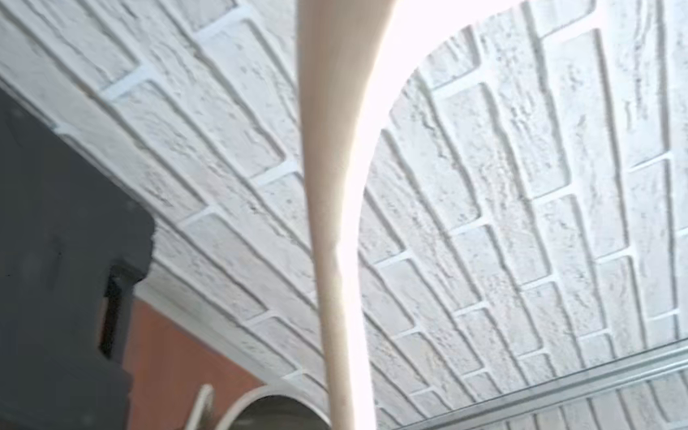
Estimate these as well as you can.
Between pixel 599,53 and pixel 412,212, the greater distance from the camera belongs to pixel 412,212.
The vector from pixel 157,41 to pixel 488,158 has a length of thirty centimetres.
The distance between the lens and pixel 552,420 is eighty-three centimetres.
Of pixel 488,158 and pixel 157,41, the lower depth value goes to pixel 157,41.
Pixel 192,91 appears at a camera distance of forty-seven centimetres.
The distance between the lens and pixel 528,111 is forty-nine centimetres.
